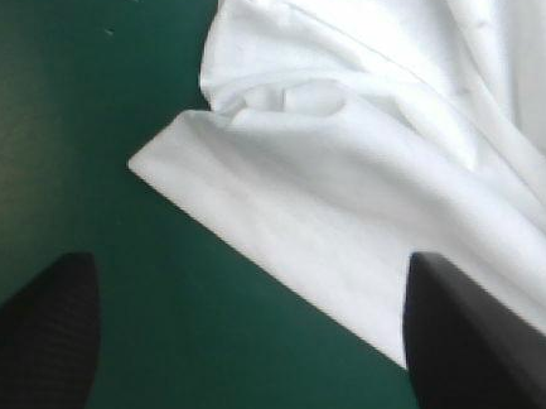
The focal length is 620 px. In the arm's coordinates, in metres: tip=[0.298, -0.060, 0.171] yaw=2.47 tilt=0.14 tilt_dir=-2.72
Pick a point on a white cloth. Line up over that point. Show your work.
White cloth: at (430, 75)
Where the gripper would land: (235, 163)
Offset right in the image: about 0.066 m
Offset up in the image: about 0.027 m
Image right, in the arm's axes = (cos(yaw), sin(yaw)) = (cos(2.47), sin(2.47)) = (-0.783, 0.622)
Image up, in the arm's axes = (-sin(yaw), cos(yaw)) = (-0.622, -0.783)
Move = offset right * image right + offset up * image up = 0.066 * (-0.783, 0.622) + 0.027 * (-0.622, -0.783) = (-0.068, 0.020) m
Target = tip + move = (0.298, -0.060) + (-0.068, 0.020) = (0.230, -0.040) m
Length of the move = sqrt((-0.068)^2 + 0.020^2) = 0.071 m
Lined up before the move (within 0.02 m)? 0.071 >= 0.02, so no
